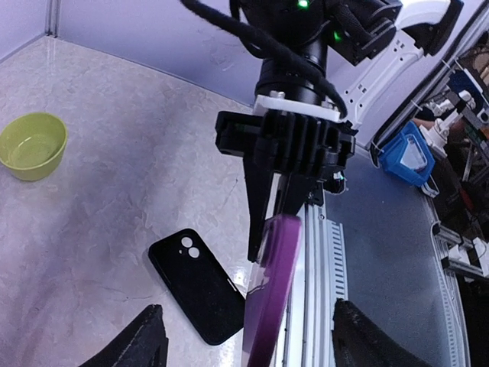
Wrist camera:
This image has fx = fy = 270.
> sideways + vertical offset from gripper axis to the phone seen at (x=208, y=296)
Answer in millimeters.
left 47 millimeters, down 181 millimeters
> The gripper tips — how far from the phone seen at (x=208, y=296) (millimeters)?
248 millimeters
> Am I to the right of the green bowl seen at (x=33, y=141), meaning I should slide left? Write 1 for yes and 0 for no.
1
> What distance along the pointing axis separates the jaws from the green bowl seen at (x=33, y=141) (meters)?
0.257 meters
